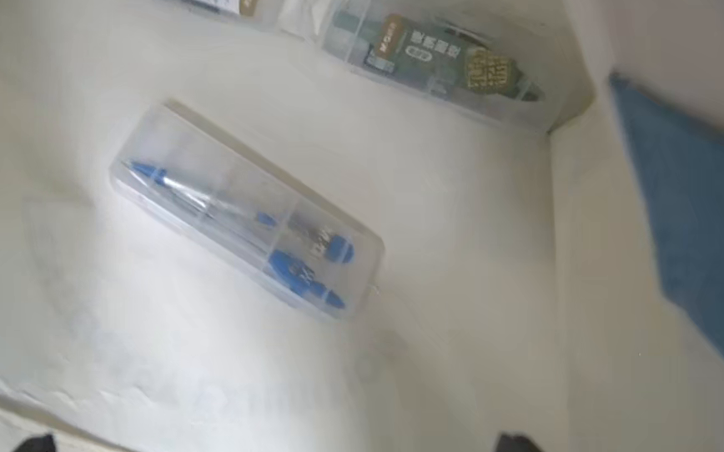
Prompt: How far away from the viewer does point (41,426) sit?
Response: 22.0 centimeters

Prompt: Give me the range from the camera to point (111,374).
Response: 23.3 centimeters

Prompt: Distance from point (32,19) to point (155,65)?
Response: 6.1 centimeters

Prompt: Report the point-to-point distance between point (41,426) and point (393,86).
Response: 22.2 centimeters

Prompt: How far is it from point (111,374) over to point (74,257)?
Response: 5.0 centimeters

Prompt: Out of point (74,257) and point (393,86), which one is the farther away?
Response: Point (393,86)

